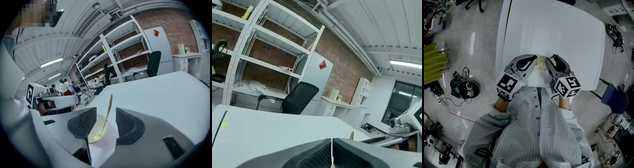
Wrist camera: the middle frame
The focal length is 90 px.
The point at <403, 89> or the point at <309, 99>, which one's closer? The point at <309, 99>.
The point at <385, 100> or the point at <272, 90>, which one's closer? The point at <272, 90>.
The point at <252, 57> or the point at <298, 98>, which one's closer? The point at <298, 98>.
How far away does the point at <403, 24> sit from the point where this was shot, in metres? 1.29m.
